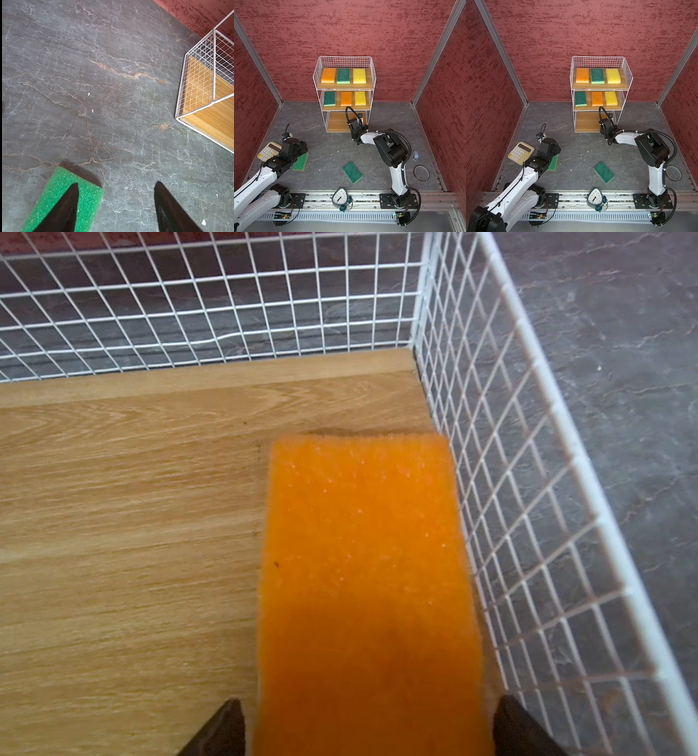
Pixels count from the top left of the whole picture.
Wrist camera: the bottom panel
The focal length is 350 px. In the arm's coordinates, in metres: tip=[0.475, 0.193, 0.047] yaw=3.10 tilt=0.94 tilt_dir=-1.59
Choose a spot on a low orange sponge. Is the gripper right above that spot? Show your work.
Low orange sponge: at (368, 567)
Spot straight below the gripper: (361, 718)
Error right in the image ≈ 0.002 m
Error up in the image ≈ 0.041 m
Image right, in the arm's axes = (cos(yaw), sin(yaw)) = (cos(3.10), sin(3.10)) = (-0.999, 0.042)
Image up, in the arm's axes = (-sin(yaw), cos(yaw)) = (-0.042, -0.999)
Move = error right × image right + error up × image up = 0.002 × (-0.999, 0.042) + 0.041 × (-0.042, -0.999) = (-0.004, -0.041) m
Goal = tip + move = (0.475, 0.193) + (-0.004, -0.041) = (0.471, 0.152) m
Length of the move = √((-0.004)² + (-0.041)²) = 0.041 m
Lined up (within 0.02 m)? 0.041 ≥ 0.02, so no
